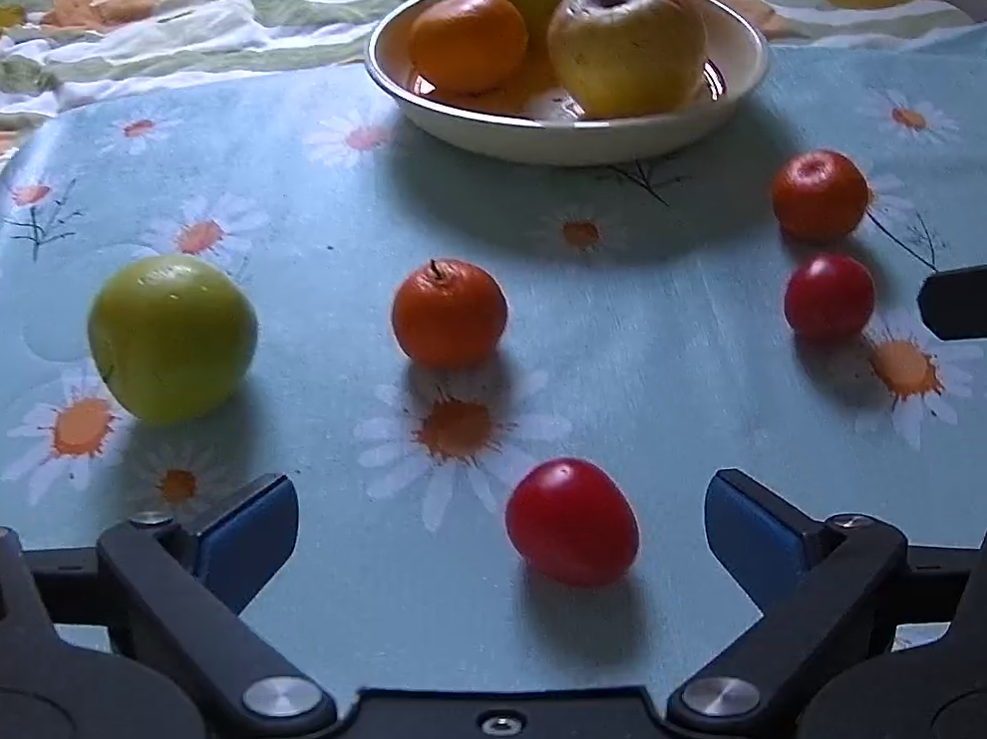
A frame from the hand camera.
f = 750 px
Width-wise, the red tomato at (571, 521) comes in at 3.5 centimetres.
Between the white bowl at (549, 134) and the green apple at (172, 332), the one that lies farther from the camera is the white bowl.
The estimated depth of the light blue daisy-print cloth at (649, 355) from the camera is 24.6 centimetres.
